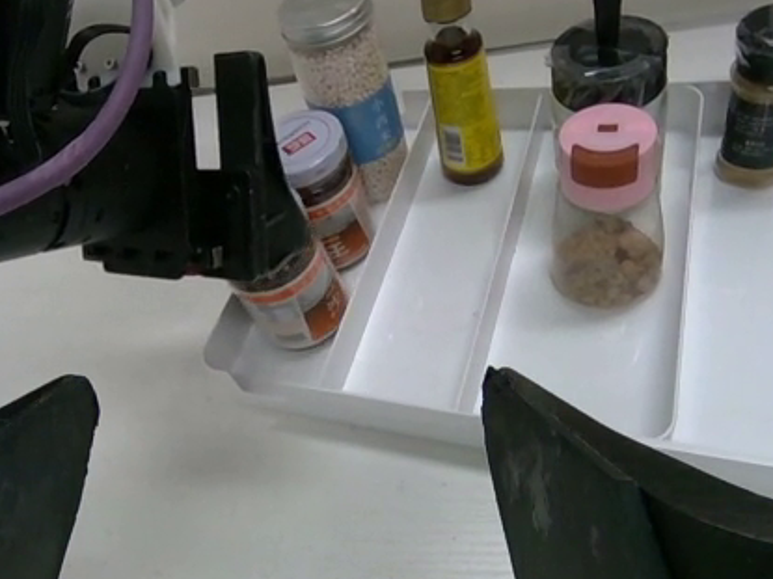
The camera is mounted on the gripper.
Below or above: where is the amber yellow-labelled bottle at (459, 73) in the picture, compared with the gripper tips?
above
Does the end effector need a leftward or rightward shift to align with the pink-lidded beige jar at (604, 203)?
right
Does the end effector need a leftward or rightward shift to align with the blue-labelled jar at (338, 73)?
right
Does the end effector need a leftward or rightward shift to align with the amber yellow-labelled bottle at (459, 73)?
right
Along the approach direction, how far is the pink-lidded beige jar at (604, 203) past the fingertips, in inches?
around 7.6 inches
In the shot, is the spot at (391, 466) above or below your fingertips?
below
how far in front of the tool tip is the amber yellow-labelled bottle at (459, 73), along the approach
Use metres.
around 0.312 metres
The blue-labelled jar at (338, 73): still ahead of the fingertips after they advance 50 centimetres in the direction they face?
no
